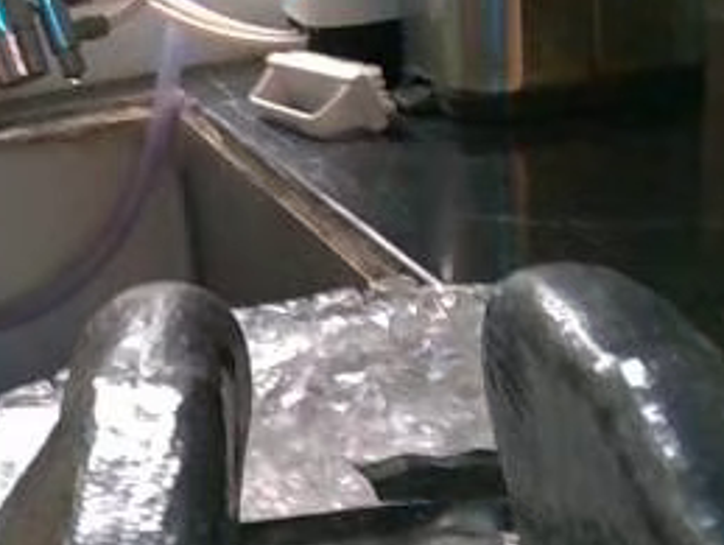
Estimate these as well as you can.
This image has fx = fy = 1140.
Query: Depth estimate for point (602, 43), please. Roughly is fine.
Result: I'd say 44 cm.
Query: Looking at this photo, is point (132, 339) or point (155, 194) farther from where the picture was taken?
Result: point (155, 194)
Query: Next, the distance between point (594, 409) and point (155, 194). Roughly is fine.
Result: approx 53 cm
